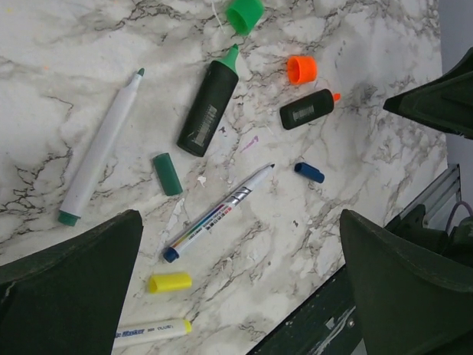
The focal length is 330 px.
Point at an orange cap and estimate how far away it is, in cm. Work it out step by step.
Location: (301, 65)
Edge pixels: (287, 70), (317, 70)
Size in the image = 317 - 287 = 30 px
True size ≈ 3.2 cm
Distance from the camera = focal length × true size / size in the image = 330 × 3.2 / 30 = 35.2 cm
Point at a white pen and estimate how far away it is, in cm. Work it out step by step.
Location: (93, 163)
Edge pixels: (64, 224), (142, 68)
Size in the image = √((142 - 64)² + (224 - 68)²) = 174 px
True size ≈ 11.1 cm
Distance from the camera = focal length × true size / size in the image = 330 × 11.1 / 174 = 21.1 cm
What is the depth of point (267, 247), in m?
0.328
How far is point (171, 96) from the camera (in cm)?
24.7
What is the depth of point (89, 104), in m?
0.208
